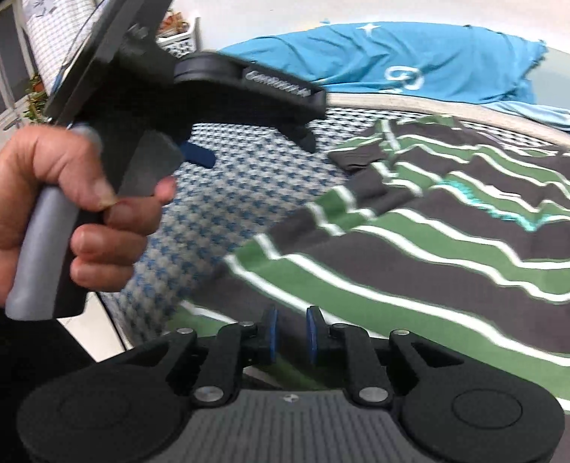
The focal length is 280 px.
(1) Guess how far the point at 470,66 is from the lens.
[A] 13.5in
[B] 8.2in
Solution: [A] 13.5in
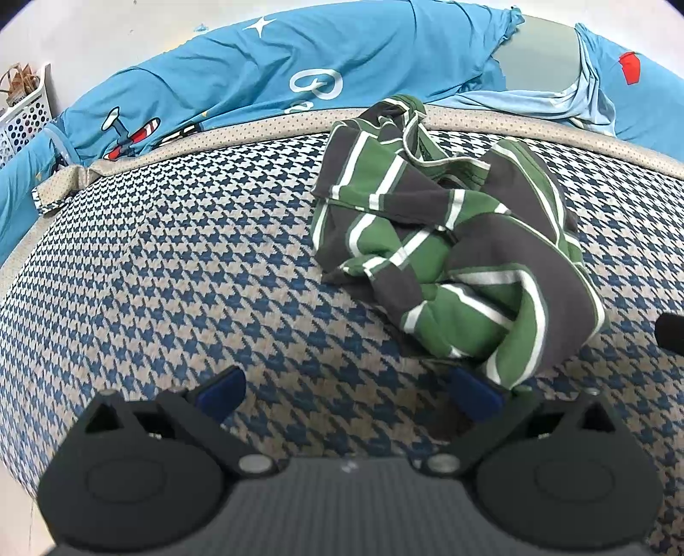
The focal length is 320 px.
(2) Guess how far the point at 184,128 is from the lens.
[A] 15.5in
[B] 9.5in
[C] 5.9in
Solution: [A] 15.5in
